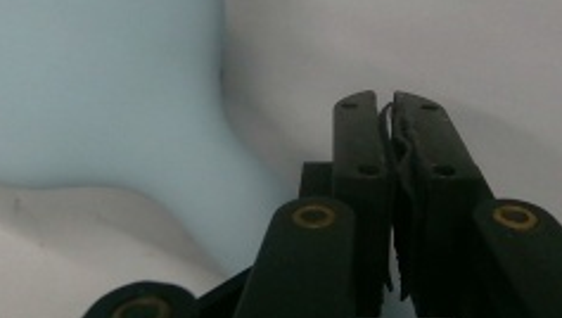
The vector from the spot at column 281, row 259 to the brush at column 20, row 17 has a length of 0.082 metres.
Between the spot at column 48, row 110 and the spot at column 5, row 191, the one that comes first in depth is the spot at column 48, row 110.
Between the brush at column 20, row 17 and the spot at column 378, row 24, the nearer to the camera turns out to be the brush at column 20, row 17.
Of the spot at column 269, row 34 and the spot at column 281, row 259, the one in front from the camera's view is the spot at column 281, row 259.
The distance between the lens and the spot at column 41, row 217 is 0.139 metres.
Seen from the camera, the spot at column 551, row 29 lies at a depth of 0.127 metres.
